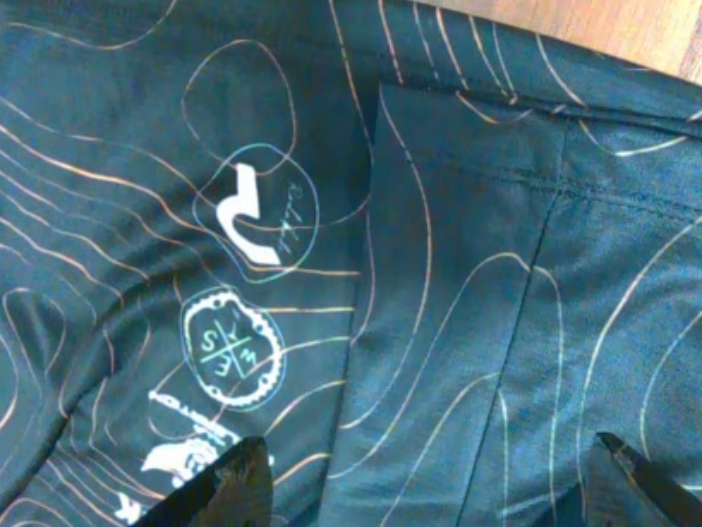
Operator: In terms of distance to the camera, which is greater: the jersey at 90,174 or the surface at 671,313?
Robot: jersey at 90,174
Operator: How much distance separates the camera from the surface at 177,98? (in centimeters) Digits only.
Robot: 19.3
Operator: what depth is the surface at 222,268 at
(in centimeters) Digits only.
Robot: 19.6
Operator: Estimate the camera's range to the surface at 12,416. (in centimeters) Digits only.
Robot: 26.4
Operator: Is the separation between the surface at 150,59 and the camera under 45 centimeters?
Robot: yep
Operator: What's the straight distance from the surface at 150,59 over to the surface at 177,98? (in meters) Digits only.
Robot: 0.016
